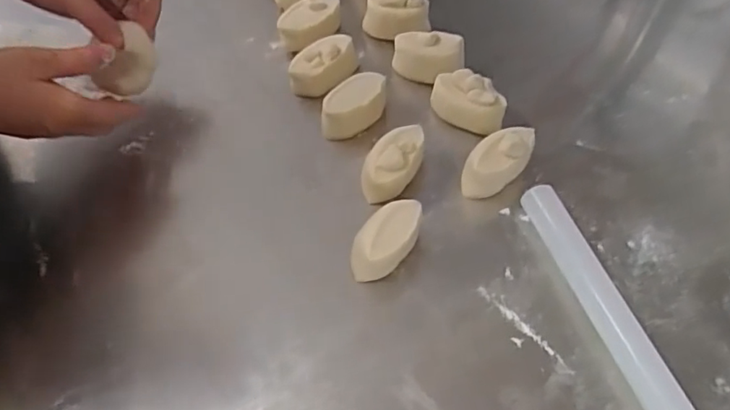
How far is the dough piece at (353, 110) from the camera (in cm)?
49.0
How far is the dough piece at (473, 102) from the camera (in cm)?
48.8
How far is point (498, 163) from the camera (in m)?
0.433
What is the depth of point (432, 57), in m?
0.504
